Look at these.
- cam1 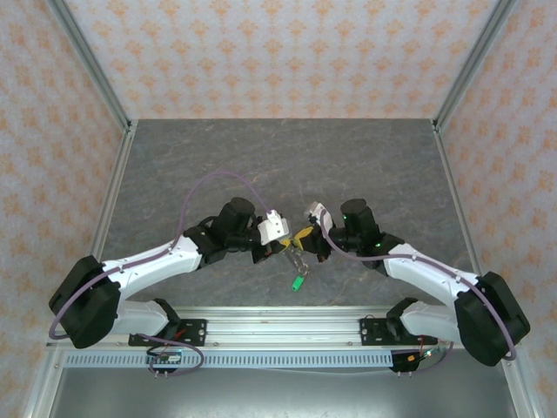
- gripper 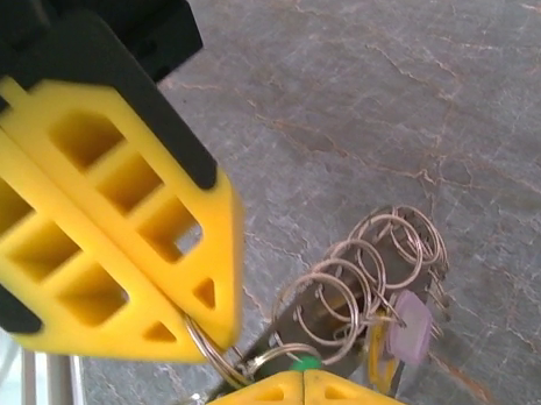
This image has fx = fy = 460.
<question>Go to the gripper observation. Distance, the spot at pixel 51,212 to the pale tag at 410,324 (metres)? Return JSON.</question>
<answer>{"answer_m": 0.094}</answer>
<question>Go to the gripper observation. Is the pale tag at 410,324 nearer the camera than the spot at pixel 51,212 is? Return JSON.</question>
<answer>{"answer": false}</answer>
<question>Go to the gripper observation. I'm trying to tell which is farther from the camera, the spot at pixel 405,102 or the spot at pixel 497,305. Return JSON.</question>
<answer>{"answer": "spot at pixel 405,102"}</answer>
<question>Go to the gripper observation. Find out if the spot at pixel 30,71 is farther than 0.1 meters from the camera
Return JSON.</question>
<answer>{"answer": false}</answer>
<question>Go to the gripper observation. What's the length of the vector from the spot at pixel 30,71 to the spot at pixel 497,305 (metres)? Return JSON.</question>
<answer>{"answer_m": 0.208}</answer>
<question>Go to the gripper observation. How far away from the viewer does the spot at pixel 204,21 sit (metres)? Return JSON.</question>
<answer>{"answer_m": 0.505}</answer>
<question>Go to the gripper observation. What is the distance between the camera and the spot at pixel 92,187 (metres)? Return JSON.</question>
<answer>{"answer_m": 0.088}</answer>
